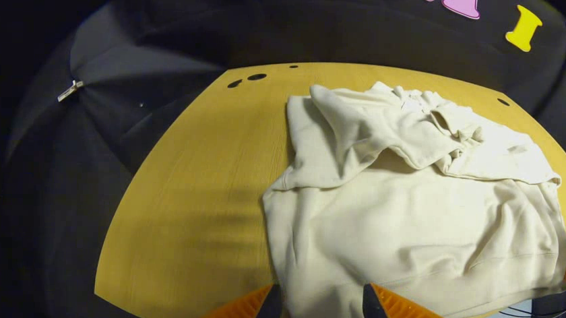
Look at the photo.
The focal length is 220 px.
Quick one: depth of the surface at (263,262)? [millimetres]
Looks like 183 millimetres.

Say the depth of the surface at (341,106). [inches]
It's about 11.3 inches away.

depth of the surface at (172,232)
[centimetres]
About 22.5 centimetres from the camera.

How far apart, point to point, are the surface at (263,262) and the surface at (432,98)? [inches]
~19.4 inches

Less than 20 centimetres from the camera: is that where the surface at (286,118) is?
No.

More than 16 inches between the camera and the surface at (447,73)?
Yes.

